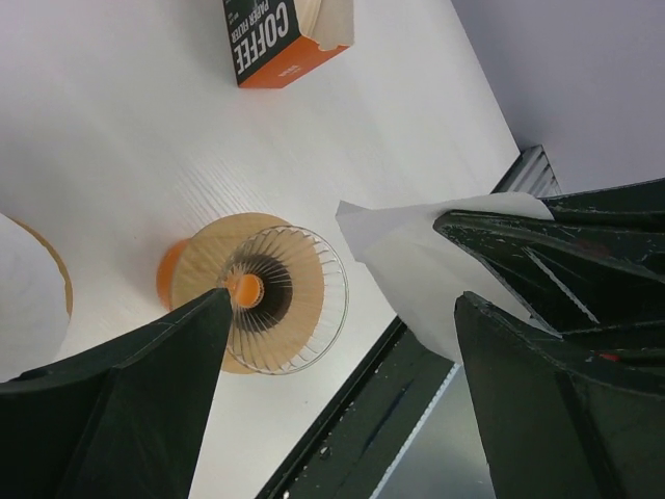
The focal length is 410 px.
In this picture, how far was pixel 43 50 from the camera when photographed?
0.340 meters

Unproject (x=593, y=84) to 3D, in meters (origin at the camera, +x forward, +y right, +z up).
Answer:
(0.632, 0.403, 0.260)

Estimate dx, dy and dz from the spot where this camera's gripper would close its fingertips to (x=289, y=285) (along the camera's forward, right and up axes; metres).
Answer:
(0.168, -0.039, -0.008)

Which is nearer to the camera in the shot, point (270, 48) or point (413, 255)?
point (413, 255)

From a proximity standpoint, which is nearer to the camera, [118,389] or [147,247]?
[118,389]

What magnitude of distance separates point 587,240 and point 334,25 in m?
0.328

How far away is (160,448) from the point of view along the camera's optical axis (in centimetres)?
9.5

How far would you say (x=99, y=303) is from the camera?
36.5cm

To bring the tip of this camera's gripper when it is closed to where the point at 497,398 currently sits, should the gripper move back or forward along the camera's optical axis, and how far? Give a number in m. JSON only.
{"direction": "back", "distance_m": 0.042}

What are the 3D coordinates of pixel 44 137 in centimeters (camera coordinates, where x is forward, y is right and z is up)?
(34.1, -25.0, 9.6)

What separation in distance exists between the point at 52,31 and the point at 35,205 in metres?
0.150

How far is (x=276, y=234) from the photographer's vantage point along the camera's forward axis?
0.308 m

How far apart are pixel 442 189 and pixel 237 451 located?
0.450 meters

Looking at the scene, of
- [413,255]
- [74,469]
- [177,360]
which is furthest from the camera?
[413,255]

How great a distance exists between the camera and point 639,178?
68.3cm

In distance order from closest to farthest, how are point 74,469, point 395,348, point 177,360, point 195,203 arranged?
point 74,469 < point 177,360 < point 195,203 < point 395,348

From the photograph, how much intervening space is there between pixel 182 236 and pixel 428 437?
454 millimetres

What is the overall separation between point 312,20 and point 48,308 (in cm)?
34.4

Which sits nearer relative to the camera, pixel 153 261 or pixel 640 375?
pixel 640 375

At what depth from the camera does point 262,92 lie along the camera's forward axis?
45.4 cm

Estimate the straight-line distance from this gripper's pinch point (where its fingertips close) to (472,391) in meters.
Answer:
0.053

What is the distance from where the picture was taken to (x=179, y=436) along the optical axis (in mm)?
105

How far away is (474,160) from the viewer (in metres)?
0.666

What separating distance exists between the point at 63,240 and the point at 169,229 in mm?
89

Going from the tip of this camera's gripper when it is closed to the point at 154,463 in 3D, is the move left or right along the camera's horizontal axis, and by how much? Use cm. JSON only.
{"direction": "left", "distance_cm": 4.3}

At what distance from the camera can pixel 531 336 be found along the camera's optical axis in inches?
3.87

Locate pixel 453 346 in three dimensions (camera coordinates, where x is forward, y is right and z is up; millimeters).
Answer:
(209, 60, -50)
